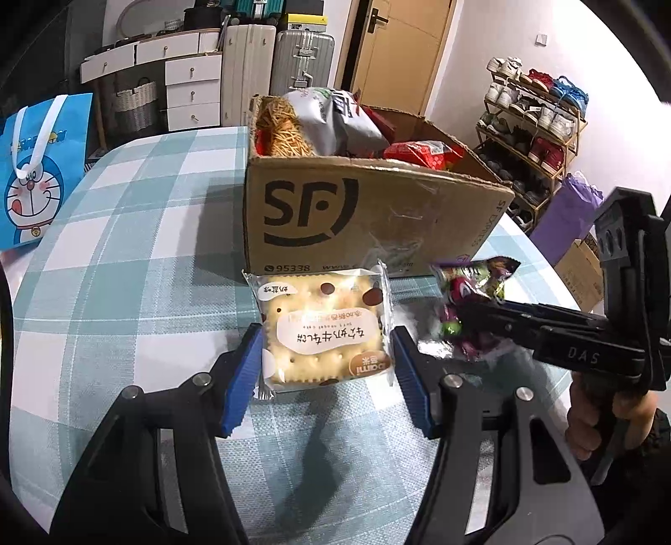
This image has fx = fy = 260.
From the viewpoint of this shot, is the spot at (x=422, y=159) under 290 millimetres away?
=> Yes.
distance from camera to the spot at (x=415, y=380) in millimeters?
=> 83 millimetres.
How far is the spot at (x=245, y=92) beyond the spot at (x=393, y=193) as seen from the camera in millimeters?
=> 1278 millimetres.
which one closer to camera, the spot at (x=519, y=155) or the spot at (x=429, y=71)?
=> The spot at (x=519, y=155).
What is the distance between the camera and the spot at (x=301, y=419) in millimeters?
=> 156 millimetres.
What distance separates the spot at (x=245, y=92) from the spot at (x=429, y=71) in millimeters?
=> 2151 millimetres.
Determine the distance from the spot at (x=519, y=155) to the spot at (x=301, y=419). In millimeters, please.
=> 2048 millimetres.
